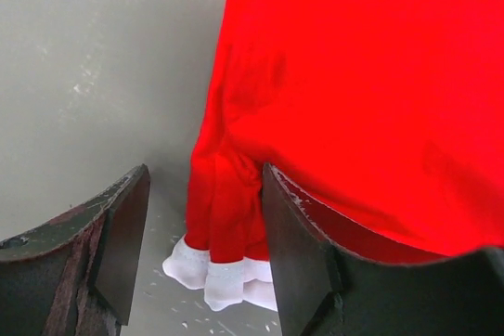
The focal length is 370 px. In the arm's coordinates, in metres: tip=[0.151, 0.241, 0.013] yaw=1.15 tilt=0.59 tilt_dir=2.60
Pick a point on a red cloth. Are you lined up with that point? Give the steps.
Red cloth: pixel (360, 75)
Where the gripper would land: (204, 174)
Error right in the picture ≈ 0.059 m
Error up in the picture ≈ 0.041 m
Picture right, in the arm's axes = (cos(yaw), sin(yaw)) = (cos(1.15), sin(1.15)) = (0.408, 0.913)
Picture up, in the arm's axes = (-sin(yaw), cos(yaw)) = (-0.913, 0.408)
Move = error right * picture right + error up * picture up = 0.059 * (0.408, 0.913) + 0.041 * (-0.913, 0.408) = (-0.013, 0.071) m
Target = tip + move = (0.151, 0.241) + (-0.013, 0.071) = (0.138, 0.312) m
Distance to move = sqrt((-0.013)^2 + 0.071^2) = 0.072 m
Lined up (within 0.02 m)? 0.072 >= 0.02, so no
